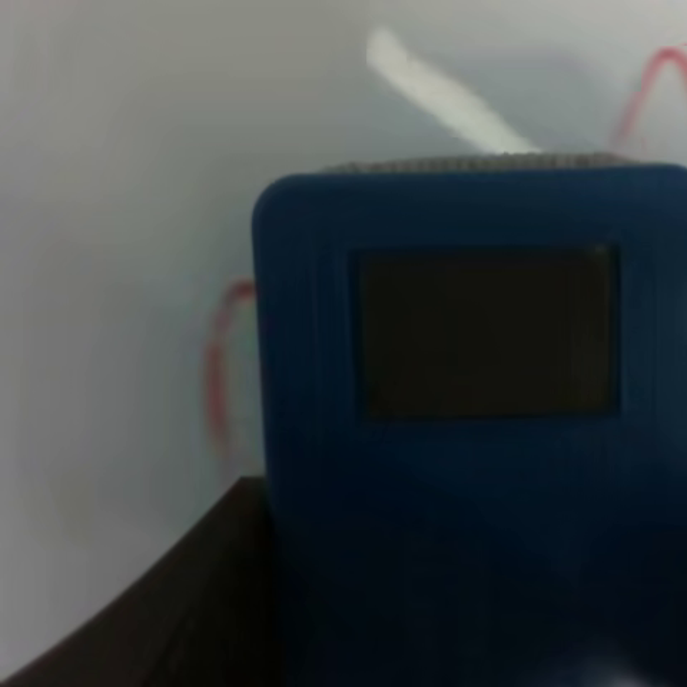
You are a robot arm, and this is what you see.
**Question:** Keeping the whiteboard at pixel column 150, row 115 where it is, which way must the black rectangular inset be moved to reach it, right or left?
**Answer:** Left

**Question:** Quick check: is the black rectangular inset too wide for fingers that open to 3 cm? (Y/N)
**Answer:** N

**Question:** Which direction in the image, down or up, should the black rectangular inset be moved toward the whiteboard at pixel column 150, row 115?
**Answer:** Up

